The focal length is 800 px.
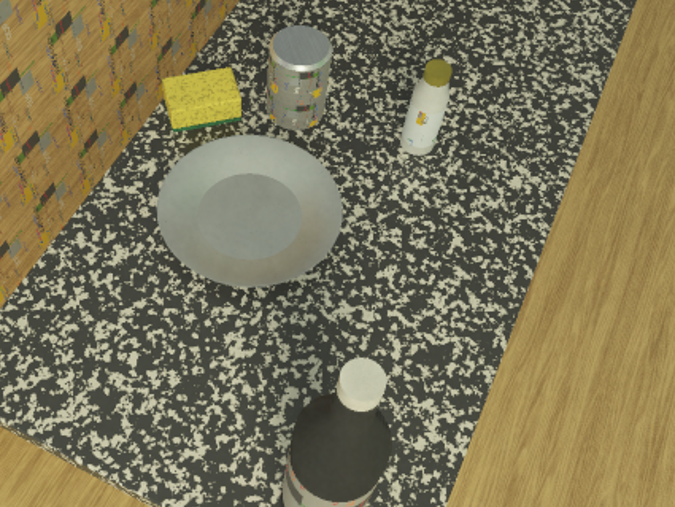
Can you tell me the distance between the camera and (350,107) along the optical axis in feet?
3.399

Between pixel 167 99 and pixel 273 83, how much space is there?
132mm

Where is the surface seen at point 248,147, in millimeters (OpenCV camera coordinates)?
(-108, -129, 963)

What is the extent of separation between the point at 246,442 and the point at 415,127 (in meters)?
0.424

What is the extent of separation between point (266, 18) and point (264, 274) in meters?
0.421

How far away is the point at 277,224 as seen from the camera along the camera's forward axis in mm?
922

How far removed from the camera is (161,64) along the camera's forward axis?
1.786 m

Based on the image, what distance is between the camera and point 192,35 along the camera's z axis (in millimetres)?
1888

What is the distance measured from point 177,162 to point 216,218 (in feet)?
0.277

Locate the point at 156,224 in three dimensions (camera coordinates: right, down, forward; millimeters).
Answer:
(-209, -33, 909)

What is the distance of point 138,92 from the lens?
68.40 inches

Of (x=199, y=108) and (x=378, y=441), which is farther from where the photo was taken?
(x=199, y=108)

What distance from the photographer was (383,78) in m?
1.069

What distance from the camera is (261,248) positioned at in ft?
2.961

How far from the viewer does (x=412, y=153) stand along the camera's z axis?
100.3cm

